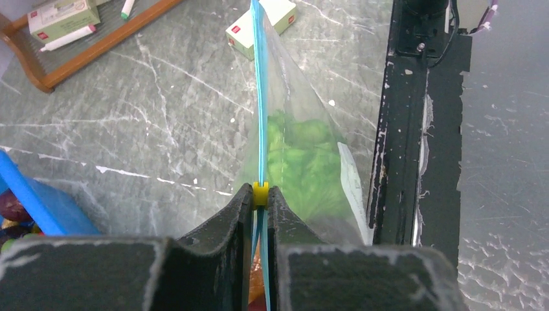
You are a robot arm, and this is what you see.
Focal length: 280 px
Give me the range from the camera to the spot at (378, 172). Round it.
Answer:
roughly 40 cm
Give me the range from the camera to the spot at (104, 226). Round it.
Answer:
roughly 42 cm
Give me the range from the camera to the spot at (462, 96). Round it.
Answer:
roughly 41 cm
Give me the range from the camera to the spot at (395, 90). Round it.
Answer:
roughly 43 cm
